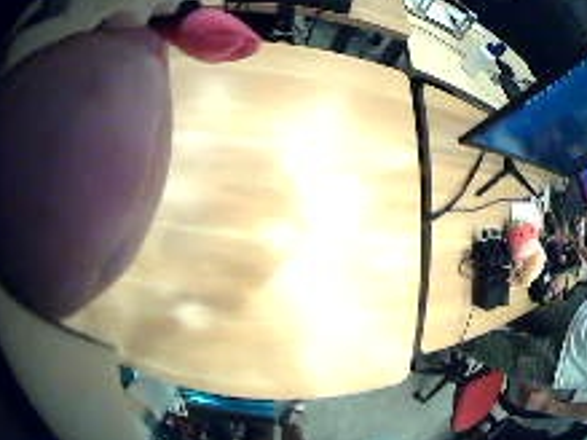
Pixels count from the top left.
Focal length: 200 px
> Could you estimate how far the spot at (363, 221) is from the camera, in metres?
about 0.353 meters
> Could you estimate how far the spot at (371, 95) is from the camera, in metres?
about 0.368 meters
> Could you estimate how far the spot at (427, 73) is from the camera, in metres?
about 0.426 meters
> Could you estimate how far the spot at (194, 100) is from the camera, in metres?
about 0.349 meters
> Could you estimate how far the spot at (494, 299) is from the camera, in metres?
about 0.341 meters
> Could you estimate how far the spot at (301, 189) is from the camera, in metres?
about 0.351 meters
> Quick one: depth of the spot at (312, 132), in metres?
about 0.357 meters
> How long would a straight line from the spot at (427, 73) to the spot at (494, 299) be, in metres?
about 0.698 meters
